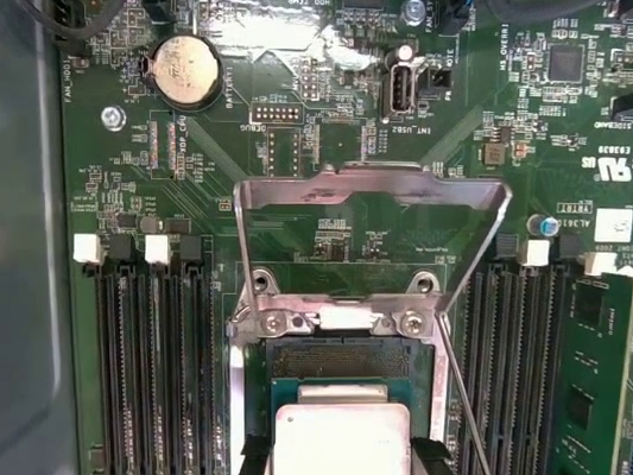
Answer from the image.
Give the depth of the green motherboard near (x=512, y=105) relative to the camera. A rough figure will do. Roughly 16 cm from the viewpoint.
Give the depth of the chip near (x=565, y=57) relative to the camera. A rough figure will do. Roughly 15 cm from the viewpoint.
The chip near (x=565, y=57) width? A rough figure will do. Approximately 1 cm.
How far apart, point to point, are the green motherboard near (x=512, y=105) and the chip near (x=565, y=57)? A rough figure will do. approx 2 cm
